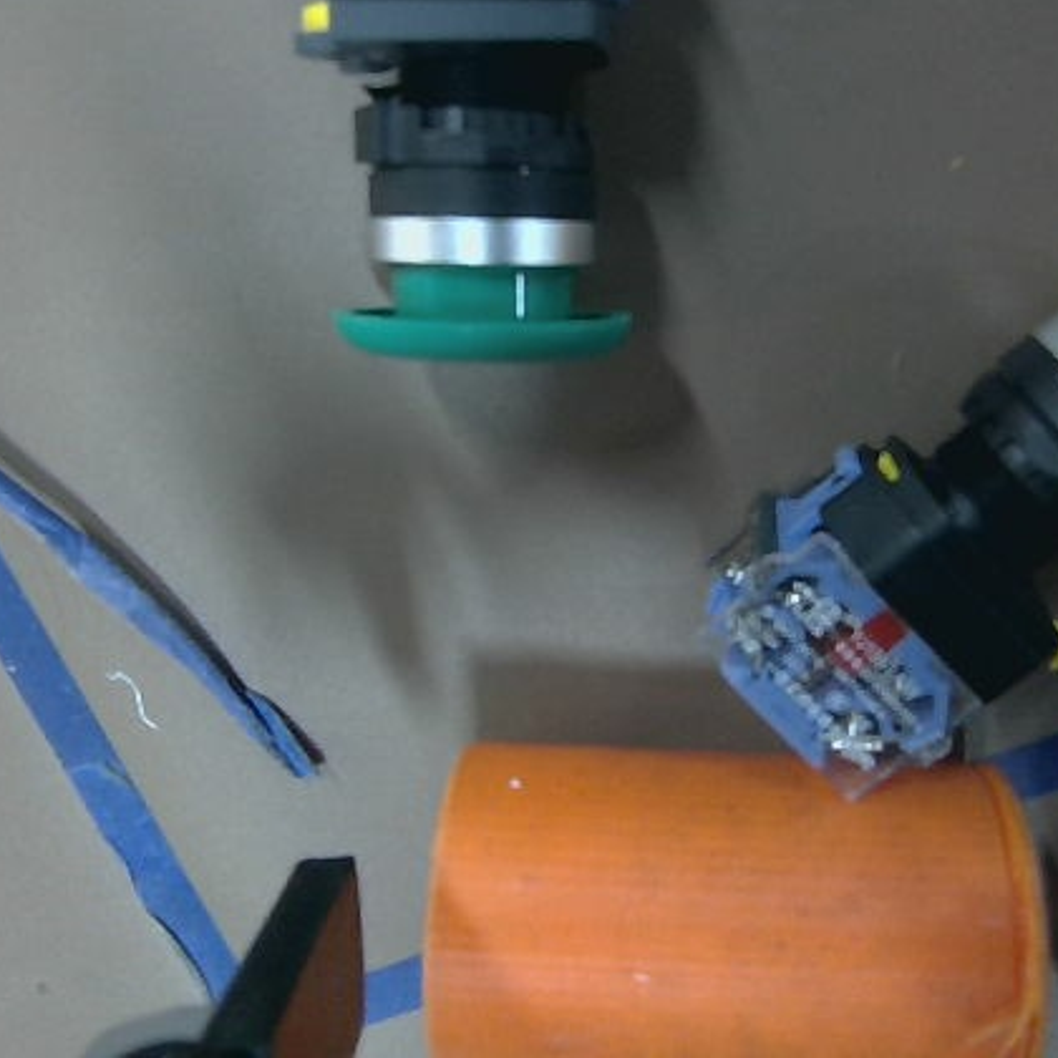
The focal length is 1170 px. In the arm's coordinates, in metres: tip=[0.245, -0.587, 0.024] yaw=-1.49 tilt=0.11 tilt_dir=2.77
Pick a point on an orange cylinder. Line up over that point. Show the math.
Orange cylinder: pixel (739, 908)
Where the gripper would land: (707, 877)
Offset right in the picture ≈ 0.004 m
Offset up in the picture ≈ 0.001 m
Picture right, in the arm's axes = (cos(yaw), sin(yaw)) = (cos(-1.49), sin(-1.49)) = (0.081, -0.997)
Picture up, in the arm's axes = (-sin(yaw), cos(yaw)) = (0.997, 0.081)
Move = offset right × picture right + offset up × picture up = 0.004 × (0.081, -0.997) + 0.001 × (0.997, 0.081) = (0.001, -0.004) m
Target = tip + move = (0.245, -0.587) + (0.001, -0.004) = (0.246, -0.591) m
Length of the move = √(0.001² + (-0.004)²) = 0.004 m
Lined up before moving (within 0.02 m)? 0.004 < 0.02, so yes
